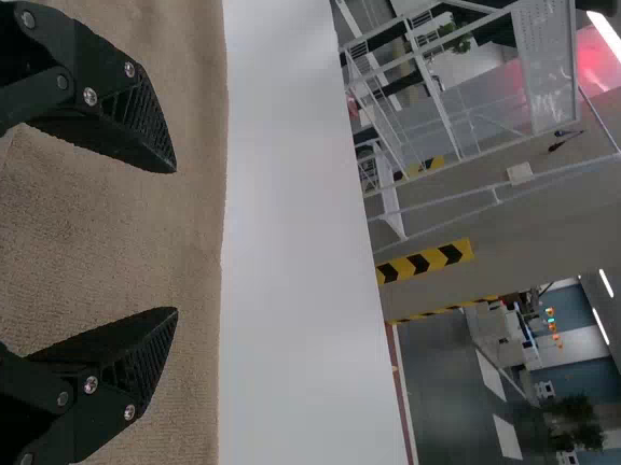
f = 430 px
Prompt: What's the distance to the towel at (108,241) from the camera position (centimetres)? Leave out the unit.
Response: 25.4

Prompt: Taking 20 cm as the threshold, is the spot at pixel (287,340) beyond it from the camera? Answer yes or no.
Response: yes

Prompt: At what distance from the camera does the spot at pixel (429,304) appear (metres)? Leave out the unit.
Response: 2.864

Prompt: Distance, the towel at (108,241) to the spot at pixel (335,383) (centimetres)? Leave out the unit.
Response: 28.3

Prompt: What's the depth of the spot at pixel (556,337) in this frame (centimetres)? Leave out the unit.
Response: 1213.1

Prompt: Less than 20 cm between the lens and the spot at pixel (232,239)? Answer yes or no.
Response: no

